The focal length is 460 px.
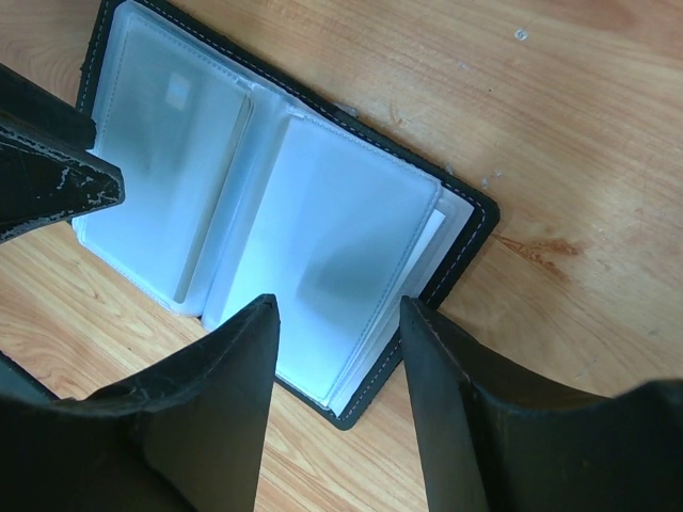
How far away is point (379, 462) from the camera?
0.179m

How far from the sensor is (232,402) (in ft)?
0.292

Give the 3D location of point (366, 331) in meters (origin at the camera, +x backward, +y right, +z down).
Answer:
(-0.155, 0.008, 0.025)

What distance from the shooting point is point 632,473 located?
0.124ft

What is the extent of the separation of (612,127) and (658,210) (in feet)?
0.083

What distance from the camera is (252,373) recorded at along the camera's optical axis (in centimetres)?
10.7

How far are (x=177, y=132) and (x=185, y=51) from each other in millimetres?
26

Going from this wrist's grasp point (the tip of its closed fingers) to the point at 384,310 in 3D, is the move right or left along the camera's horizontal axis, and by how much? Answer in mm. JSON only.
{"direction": "right", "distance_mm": 19}

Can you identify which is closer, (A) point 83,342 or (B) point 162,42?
(B) point 162,42

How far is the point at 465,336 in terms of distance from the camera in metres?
0.105

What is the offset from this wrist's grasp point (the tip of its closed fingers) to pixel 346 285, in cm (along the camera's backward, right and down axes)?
(-0.2, 0.7, -0.8)

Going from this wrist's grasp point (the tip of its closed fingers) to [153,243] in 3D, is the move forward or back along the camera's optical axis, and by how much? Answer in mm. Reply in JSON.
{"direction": "forward", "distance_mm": 23}

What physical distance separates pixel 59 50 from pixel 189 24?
70 millimetres

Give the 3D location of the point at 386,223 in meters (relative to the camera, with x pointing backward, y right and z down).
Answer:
(-0.140, 0.014, -0.010)

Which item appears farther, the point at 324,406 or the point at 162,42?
the point at 324,406

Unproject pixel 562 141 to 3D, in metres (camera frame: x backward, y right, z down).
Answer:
(-0.123, 0.060, -0.031)

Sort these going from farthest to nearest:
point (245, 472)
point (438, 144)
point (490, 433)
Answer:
1. point (438, 144)
2. point (245, 472)
3. point (490, 433)

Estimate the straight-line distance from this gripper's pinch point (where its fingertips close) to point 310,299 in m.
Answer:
0.011

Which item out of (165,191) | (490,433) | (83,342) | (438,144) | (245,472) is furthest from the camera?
(83,342)

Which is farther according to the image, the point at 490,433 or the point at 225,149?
the point at 225,149

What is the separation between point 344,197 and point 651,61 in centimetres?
8.7

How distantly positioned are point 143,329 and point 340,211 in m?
0.122

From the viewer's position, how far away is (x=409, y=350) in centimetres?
14.3

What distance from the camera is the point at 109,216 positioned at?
177 mm

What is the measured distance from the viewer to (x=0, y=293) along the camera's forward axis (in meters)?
0.248

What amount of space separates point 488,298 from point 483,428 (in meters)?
0.082

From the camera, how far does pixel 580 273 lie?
131mm
